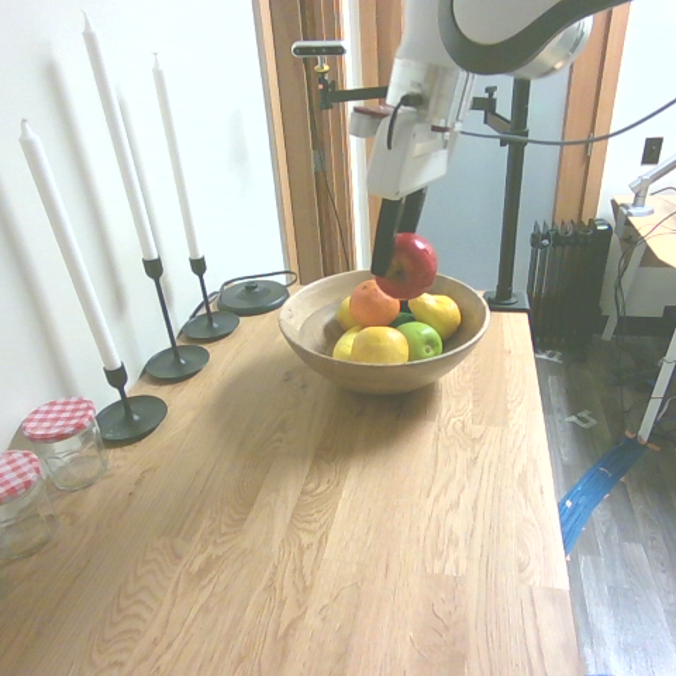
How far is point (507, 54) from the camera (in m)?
0.429
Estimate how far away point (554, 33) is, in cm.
41.5
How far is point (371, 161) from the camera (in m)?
0.538
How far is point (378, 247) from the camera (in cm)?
63.3
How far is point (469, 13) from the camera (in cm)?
42.2
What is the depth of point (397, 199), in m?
0.589
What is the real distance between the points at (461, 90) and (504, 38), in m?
0.134
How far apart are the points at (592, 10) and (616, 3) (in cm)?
1.6
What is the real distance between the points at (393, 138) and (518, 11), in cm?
15.0
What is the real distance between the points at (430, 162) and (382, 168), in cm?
10.6
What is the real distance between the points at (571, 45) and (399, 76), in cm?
16.1
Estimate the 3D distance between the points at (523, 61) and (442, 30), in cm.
7.2
